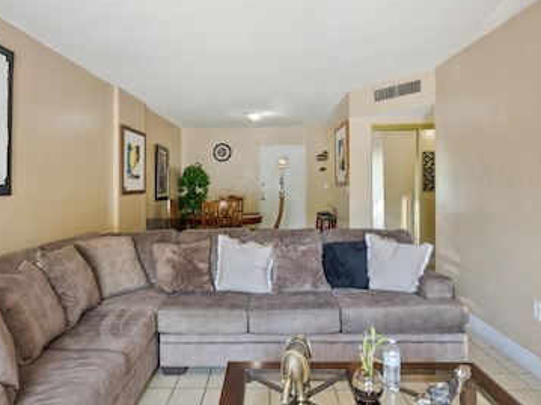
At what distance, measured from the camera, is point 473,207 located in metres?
3.26

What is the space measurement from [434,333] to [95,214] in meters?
3.06

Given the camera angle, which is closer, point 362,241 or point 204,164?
point 362,241

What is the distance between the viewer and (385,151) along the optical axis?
6.58 meters

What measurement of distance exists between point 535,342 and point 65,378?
273cm

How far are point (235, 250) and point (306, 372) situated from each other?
1.52 metres

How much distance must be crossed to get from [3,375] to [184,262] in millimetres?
1527

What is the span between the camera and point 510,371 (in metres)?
2.67

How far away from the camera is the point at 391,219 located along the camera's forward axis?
6689 mm

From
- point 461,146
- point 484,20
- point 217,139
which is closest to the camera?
point 484,20

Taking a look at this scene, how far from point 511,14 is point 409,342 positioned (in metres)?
2.28

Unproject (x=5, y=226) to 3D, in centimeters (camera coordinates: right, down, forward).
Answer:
(-171, 15, 245)

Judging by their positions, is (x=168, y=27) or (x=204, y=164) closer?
(x=168, y=27)

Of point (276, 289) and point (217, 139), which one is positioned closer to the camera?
point (276, 289)

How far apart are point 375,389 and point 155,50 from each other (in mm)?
2826

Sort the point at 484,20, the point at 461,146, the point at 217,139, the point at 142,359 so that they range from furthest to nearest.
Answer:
the point at 217,139
the point at 461,146
the point at 484,20
the point at 142,359

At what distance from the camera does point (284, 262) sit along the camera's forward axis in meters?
2.96

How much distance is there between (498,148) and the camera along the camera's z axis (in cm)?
291

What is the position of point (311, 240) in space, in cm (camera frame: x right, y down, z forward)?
(31, 29, 314)

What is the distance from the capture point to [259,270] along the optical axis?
2.91 meters

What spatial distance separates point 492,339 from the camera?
307 cm

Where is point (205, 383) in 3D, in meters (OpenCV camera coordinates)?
(-0.42, 1.13, 2.51)

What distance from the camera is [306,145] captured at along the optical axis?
739 centimetres
